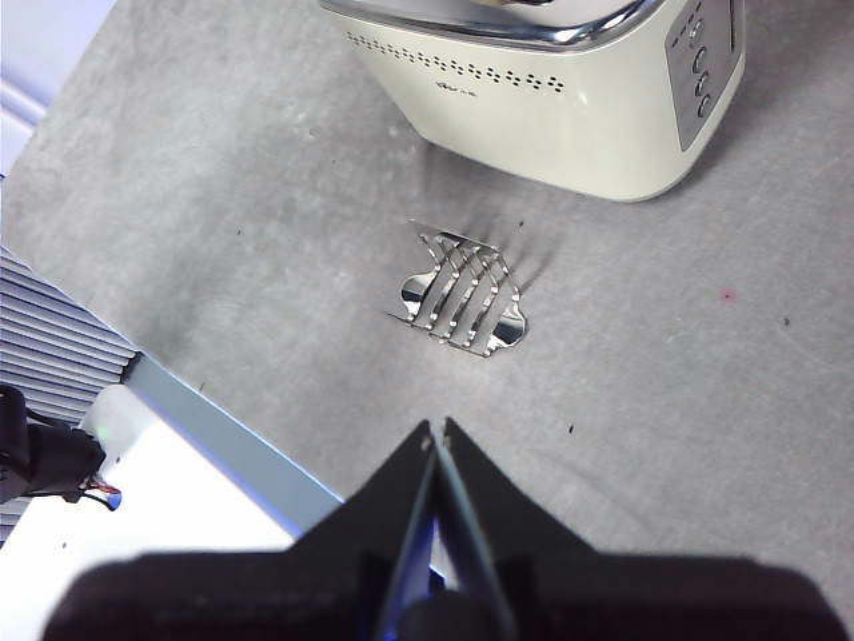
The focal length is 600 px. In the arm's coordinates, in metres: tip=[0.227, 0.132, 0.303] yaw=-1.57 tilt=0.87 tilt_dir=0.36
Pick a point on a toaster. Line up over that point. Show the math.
Toaster: at (589, 96)
Spot straight below the gripper: (617, 553)
Gap right in the picture ≈ 0.027 m (as if seen from straight overhead; perspective puts the point's pixel left of the landing spot)
Gap up in the picture ≈ 0.218 m
Picture right, in the arm's axes = (cos(yaw), sin(yaw)) = (cos(-1.57), sin(-1.57)) = (0.001, -1.000)
Picture up, in the arm's axes = (-sin(yaw), cos(yaw)) = (1.000, 0.001)
Move = gap right * picture right + gap up * picture up = 0.027 * (0.001, -1.000) + 0.218 * (1.000, 0.001) = (0.218, -0.027) m
Goal = tip + move = (0.227, 0.132) + (0.218, -0.027) = (0.445, 0.105) m
Length of the move = sqrt(0.218^2 + (-0.027)^2) = 0.220 m
Lined up before the move (within 0.02 m)? 0.220 >= 0.02, so no
